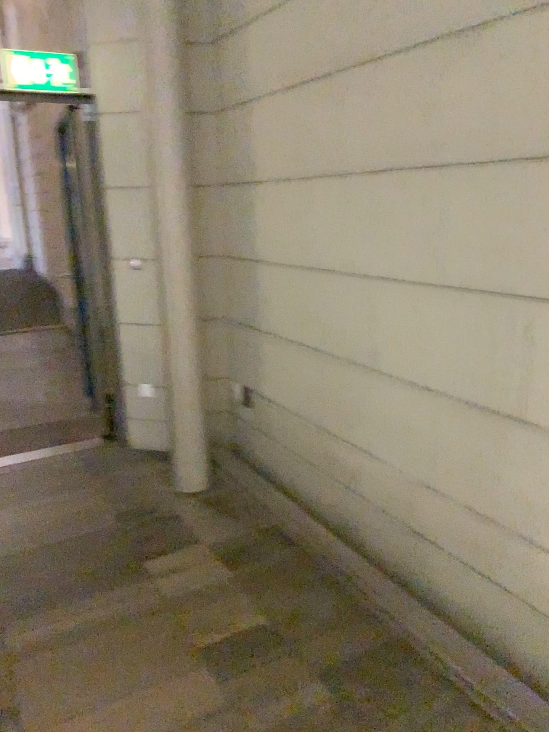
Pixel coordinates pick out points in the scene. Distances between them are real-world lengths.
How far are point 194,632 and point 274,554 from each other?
573mm

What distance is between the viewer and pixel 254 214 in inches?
126

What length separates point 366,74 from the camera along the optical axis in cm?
230

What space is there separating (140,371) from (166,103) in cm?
161

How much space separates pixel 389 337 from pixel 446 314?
327 mm

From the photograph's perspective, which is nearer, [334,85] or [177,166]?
[334,85]

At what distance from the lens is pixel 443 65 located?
198cm

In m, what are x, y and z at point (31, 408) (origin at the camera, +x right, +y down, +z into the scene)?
(-1.72, 0.36, 4.33)

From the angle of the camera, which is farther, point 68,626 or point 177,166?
point 177,166

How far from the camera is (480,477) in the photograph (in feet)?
6.92

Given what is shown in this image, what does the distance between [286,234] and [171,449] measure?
131 centimetres

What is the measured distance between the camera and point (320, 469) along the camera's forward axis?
304 centimetres

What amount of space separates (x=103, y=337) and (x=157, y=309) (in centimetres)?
78

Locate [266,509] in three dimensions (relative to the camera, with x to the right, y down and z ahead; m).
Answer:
(-0.04, 0.77, 3.08)

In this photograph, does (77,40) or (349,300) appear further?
(77,40)

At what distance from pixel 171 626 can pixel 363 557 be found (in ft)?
3.18

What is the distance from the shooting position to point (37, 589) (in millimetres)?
2518

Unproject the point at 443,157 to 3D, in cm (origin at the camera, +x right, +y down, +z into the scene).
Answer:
(57, -67, 204)

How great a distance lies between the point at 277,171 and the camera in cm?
295

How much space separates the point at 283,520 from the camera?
115 inches

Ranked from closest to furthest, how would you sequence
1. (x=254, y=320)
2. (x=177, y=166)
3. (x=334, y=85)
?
(x=334, y=85)
(x=177, y=166)
(x=254, y=320)

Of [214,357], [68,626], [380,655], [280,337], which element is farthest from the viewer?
[214,357]

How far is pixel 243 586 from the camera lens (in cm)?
251
